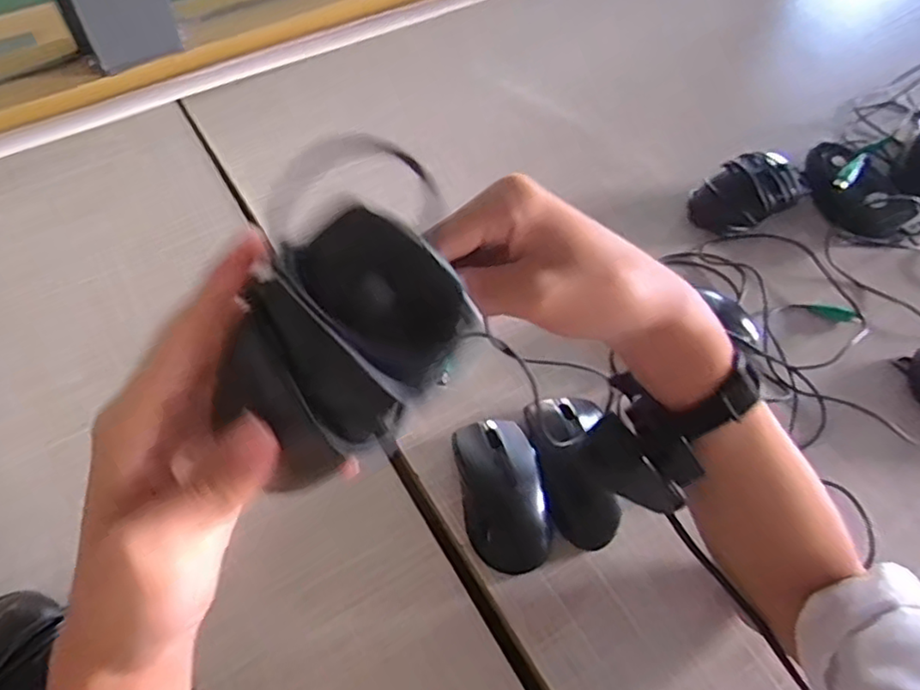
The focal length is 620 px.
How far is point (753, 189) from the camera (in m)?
0.569
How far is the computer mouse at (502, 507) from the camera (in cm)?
43.5
